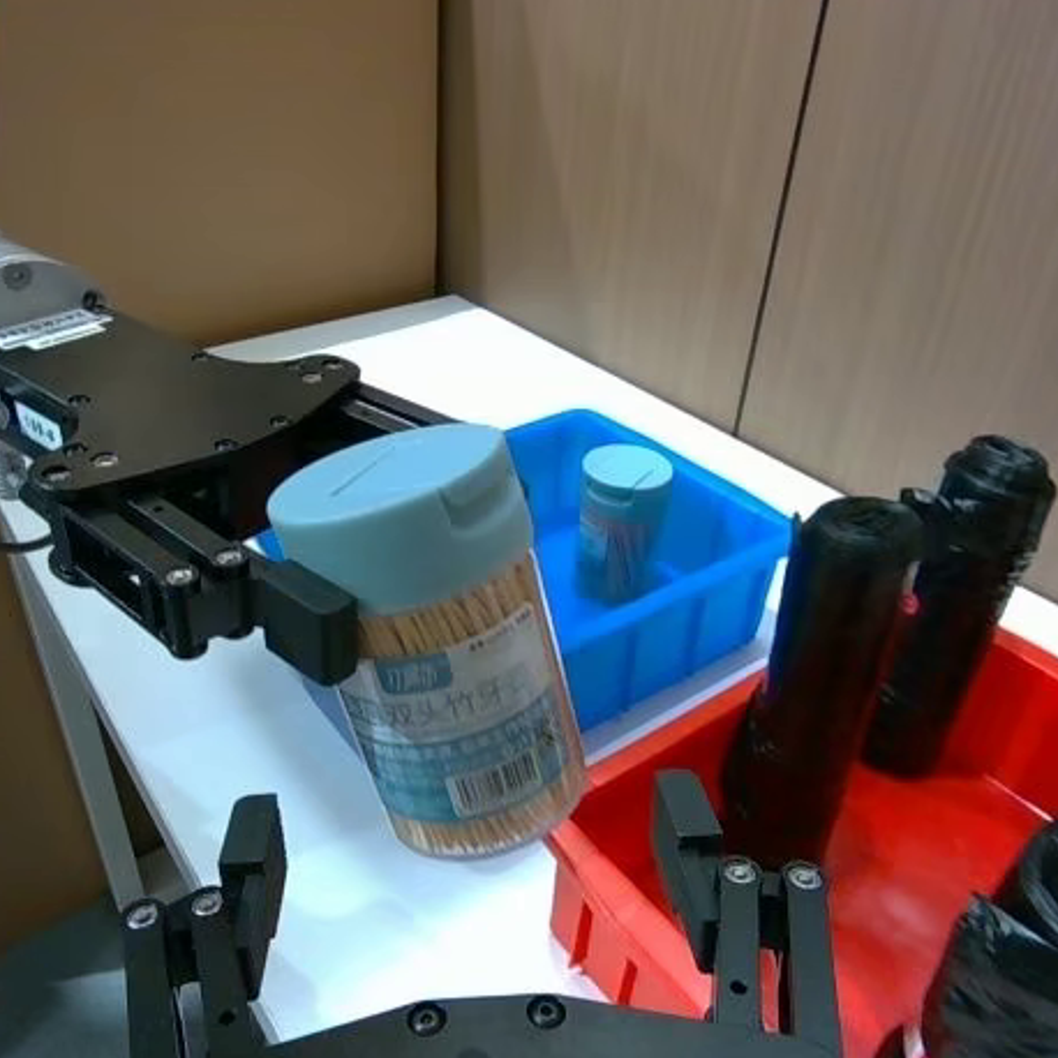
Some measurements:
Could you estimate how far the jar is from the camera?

approximately 7 in

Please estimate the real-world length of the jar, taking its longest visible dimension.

approximately 3 in

